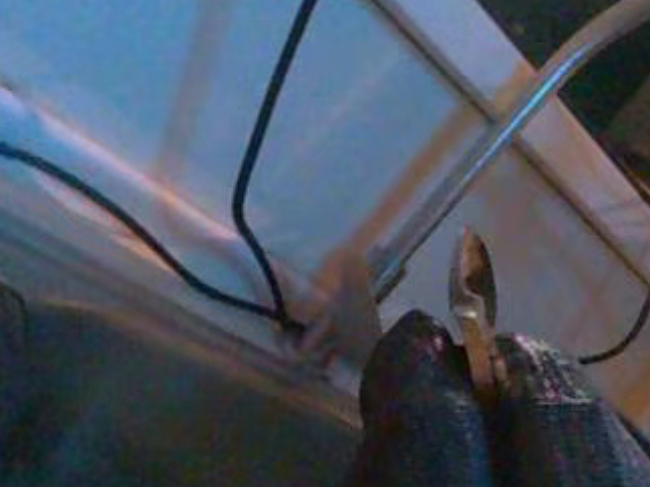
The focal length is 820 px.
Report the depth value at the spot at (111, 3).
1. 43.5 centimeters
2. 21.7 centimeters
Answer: 1
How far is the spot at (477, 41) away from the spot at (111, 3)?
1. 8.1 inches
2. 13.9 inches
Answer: 1
